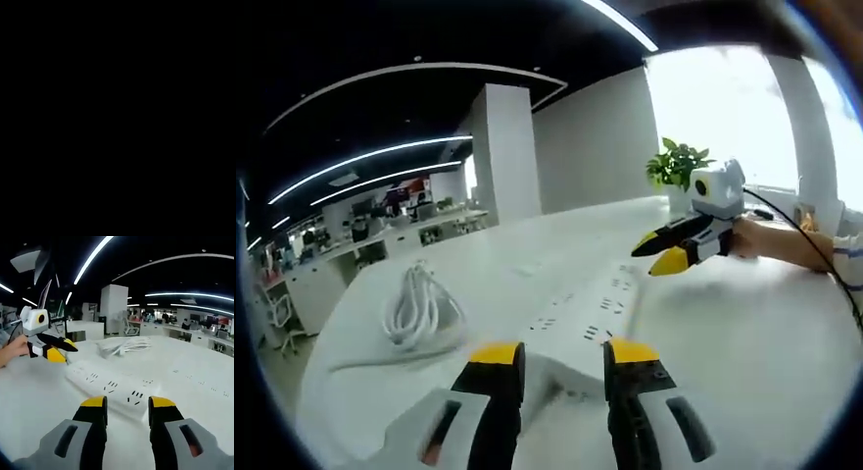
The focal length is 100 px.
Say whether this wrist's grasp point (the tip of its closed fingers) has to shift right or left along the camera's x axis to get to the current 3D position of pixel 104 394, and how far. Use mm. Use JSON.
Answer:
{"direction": "left", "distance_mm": 46}

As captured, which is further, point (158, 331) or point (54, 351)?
point (158, 331)

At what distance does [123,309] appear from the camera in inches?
170.67

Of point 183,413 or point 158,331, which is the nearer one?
point 183,413

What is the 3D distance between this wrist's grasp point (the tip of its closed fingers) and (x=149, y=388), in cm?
3.6

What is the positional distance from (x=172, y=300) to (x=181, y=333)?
2.634 metres

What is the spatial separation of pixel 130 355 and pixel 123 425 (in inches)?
11.21

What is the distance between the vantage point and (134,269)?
2.542 meters

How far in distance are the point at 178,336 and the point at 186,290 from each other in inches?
96.80

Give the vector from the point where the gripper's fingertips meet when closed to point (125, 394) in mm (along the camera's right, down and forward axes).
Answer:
(-14, 7, 20)

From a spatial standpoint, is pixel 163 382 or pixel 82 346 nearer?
pixel 163 382

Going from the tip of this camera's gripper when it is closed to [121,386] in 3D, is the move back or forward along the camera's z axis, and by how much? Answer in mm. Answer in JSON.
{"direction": "forward", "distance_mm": 32}

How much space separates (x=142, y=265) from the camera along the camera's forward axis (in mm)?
2260

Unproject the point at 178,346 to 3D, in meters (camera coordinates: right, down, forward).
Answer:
(0.384, -0.045, 0.566)

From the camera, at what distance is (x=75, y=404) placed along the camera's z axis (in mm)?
151

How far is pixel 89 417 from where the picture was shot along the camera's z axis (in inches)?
2.73

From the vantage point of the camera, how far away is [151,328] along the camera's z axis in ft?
8.300

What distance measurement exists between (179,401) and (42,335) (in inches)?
14.64

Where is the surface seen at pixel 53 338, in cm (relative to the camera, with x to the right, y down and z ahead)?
(-18.2, -4.0, 25.6)

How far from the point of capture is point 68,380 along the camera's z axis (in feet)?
0.701

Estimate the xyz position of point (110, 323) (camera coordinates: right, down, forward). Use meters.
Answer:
(-0.275, -1.240, 4.323)

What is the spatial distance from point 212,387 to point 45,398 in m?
0.380

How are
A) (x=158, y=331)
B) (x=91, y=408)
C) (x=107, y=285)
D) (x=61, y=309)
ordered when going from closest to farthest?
(x=91, y=408), (x=61, y=309), (x=158, y=331), (x=107, y=285)

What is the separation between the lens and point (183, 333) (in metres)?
2.264

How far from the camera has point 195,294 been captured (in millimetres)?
2733

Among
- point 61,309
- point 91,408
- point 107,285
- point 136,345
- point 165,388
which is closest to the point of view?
point 91,408

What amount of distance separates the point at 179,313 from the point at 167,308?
628 millimetres
